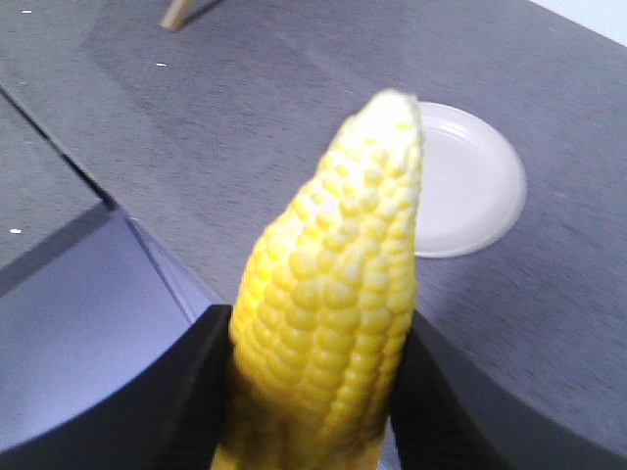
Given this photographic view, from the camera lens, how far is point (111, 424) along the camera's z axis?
68mm

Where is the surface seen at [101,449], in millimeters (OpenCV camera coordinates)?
(-26, 29, 61)

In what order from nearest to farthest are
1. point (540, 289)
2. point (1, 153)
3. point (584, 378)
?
point (584, 378), point (540, 289), point (1, 153)

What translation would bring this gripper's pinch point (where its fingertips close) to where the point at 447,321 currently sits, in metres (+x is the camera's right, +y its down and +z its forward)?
(0.122, 0.062, 0.323)

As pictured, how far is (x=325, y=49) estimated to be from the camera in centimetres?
62.9

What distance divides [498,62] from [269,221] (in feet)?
1.192

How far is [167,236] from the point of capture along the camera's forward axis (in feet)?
1.604

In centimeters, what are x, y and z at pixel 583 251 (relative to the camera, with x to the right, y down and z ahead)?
(26.5, 3.0, 47.9)

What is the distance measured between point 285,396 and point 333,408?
0.40 inches

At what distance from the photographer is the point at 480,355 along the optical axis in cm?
42.8

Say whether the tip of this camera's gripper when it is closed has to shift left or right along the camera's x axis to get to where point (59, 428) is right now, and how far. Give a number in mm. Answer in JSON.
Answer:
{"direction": "left", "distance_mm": 35}

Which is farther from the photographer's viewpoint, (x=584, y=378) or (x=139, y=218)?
(x=139, y=218)

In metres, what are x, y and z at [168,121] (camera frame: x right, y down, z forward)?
(-0.170, -0.116, 0.567)

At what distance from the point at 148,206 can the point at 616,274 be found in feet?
1.537

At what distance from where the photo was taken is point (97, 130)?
0.560 m

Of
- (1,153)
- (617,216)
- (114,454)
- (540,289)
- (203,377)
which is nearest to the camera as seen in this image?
(114,454)

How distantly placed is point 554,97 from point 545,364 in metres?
0.328

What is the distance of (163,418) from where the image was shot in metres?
0.069

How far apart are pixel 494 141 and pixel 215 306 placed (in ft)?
1.600

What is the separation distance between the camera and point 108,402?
75mm

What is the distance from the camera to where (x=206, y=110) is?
575 millimetres

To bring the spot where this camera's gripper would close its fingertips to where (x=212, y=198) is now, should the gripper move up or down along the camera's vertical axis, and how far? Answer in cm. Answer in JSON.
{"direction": "up", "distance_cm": 5.4}

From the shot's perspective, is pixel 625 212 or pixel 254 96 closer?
pixel 625 212

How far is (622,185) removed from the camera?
51.7 cm

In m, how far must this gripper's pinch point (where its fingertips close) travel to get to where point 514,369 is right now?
0.362

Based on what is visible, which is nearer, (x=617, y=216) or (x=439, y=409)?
(x=439, y=409)

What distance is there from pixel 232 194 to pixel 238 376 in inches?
16.58
